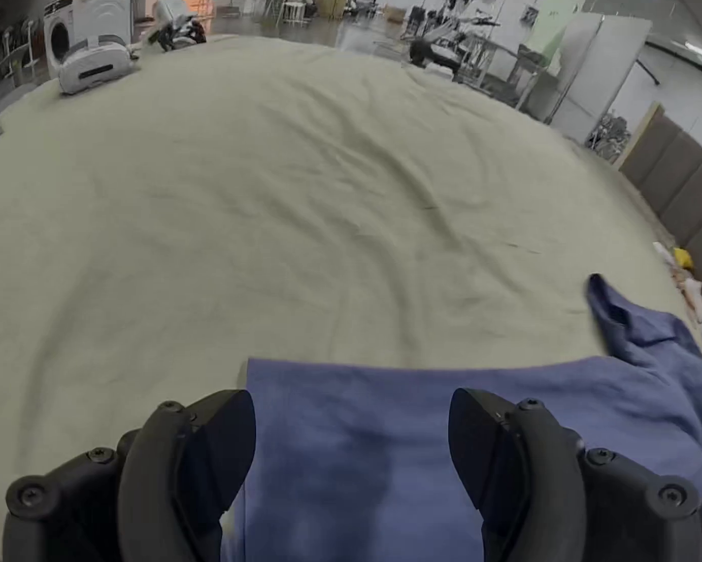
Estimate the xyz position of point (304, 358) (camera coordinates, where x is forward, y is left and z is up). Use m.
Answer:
(0.155, 0.026, -0.043)

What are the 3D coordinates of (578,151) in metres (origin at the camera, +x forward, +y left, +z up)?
(0.695, -0.763, 0.420)

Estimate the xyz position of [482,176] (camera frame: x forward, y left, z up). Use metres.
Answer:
(0.343, -0.178, 0.138)

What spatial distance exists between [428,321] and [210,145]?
268 millimetres

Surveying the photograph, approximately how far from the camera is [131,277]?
0.505 ft

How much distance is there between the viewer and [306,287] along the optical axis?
0.18 meters

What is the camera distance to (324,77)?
459 mm

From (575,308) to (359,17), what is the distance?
7.17 metres

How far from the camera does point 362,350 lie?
0.547ft

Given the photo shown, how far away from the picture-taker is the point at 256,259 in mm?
186

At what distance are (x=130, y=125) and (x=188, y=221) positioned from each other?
0.735 ft

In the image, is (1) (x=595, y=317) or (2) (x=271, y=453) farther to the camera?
(1) (x=595, y=317)

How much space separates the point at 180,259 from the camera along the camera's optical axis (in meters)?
0.17

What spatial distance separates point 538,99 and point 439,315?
4.35m

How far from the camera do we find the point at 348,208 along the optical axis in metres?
0.24

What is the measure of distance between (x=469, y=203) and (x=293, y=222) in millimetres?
194

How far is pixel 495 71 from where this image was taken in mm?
3456

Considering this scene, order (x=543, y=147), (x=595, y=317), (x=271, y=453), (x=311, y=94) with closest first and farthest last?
(x=271, y=453)
(x=595, y=317)
(x=311, y=94)
(x=543, y=147)

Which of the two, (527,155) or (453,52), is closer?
(527,155)

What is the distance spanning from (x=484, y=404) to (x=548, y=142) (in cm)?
83.9

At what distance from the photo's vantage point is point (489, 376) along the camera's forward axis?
0.568 feet

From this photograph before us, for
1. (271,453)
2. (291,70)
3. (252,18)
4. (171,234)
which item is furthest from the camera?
(252,18)

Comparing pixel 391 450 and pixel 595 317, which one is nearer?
pixel 391 450
